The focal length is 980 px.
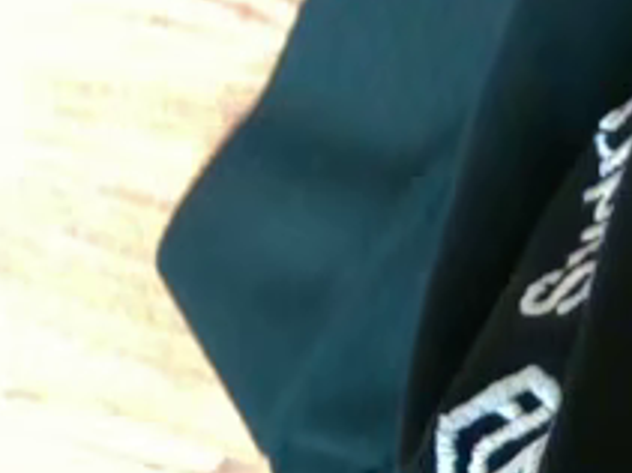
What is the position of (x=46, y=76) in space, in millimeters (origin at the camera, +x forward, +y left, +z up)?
(308, 73, 44)

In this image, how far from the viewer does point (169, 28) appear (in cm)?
27.7

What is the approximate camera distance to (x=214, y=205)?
0.280 m

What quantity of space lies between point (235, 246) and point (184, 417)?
0.084 m

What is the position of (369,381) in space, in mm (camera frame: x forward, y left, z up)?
(255, -14, -38)

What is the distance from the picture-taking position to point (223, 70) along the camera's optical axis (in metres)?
0.272

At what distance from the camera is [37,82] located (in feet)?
1.023

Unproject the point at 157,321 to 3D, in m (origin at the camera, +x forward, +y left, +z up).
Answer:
(0.325, 0.048, -0.028)

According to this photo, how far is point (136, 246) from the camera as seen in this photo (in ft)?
1.039

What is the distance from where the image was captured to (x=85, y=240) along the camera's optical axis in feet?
1.077

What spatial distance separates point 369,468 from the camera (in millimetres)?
266

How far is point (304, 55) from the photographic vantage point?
0.815 feet

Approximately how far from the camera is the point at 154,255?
0.983 feet

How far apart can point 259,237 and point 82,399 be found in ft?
0.407
